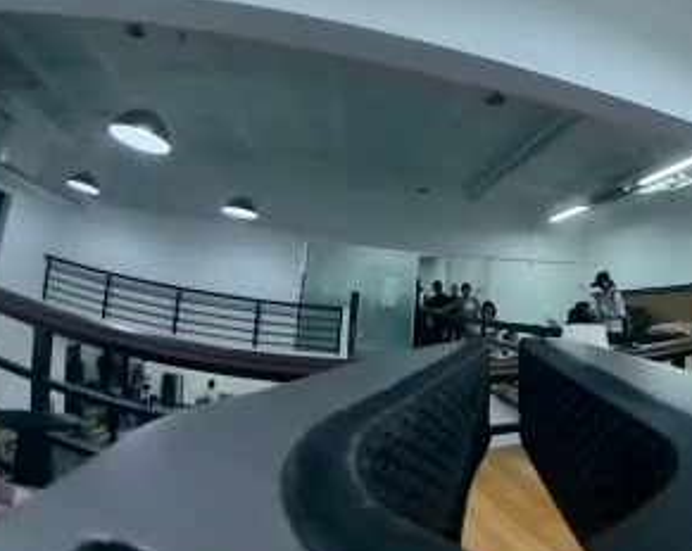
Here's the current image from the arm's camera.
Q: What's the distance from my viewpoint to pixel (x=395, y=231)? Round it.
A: ~6.5 metres
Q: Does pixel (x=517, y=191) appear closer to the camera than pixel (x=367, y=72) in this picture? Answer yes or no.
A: no
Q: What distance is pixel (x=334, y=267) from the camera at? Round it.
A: ~7.0 metres
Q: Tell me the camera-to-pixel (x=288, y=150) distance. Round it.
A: ~5.9 metres
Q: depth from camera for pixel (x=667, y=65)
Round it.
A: ~1.2 metres
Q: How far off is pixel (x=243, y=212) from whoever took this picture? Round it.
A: ~5.8 metres
